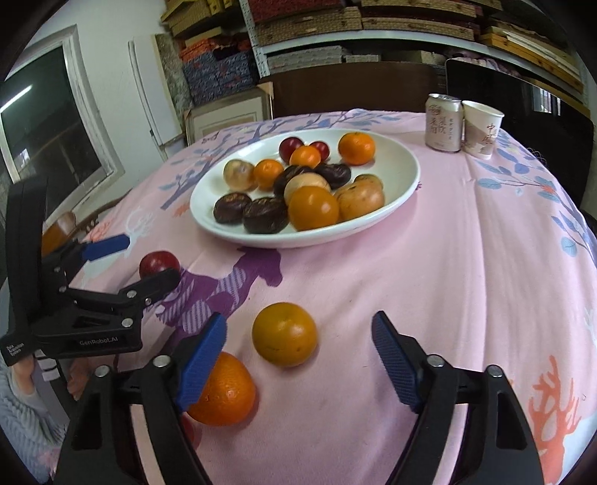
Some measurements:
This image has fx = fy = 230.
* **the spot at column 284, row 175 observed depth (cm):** 22.8
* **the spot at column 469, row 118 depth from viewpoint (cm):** 22.8
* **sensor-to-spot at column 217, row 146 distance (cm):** 47.5
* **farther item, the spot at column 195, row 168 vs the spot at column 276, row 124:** spot at column 276, row 124
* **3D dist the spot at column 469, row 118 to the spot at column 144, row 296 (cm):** 43.7
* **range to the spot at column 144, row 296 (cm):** 12.4
